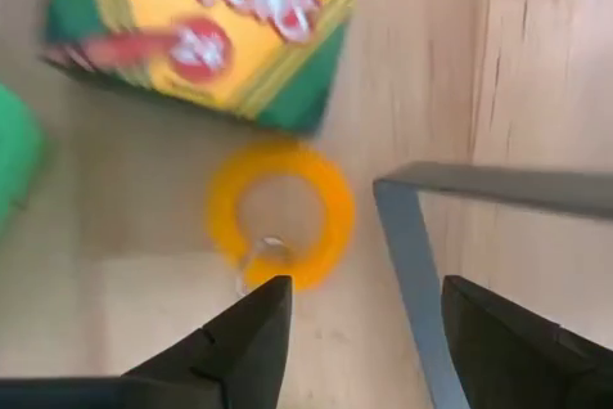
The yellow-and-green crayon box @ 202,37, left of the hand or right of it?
My answer: left.

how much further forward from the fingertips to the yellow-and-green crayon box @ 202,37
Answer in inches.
Something like 0.6 in.

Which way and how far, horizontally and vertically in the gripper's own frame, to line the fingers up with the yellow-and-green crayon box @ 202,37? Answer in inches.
Shift 1.7 in left and 2.4 in up.

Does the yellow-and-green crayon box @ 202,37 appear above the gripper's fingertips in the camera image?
Yes.

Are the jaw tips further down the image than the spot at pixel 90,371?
No.

